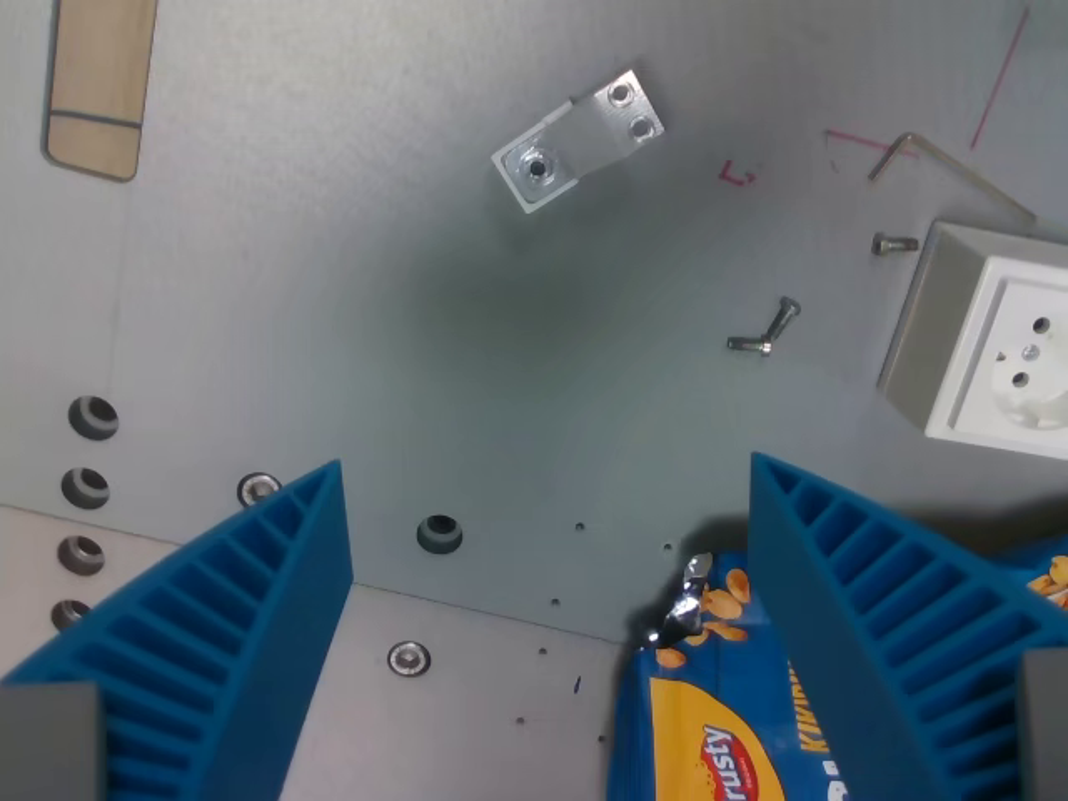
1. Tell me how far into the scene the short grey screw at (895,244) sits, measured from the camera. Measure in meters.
0.319 m
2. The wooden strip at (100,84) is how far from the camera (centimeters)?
29.8 cm
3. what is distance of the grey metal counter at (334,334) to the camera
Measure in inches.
13.0 in
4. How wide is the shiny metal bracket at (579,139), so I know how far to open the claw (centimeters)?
2.2 cm
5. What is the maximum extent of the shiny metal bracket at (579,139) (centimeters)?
4.7 cm
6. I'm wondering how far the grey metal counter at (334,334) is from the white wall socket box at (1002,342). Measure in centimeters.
20.3 cm
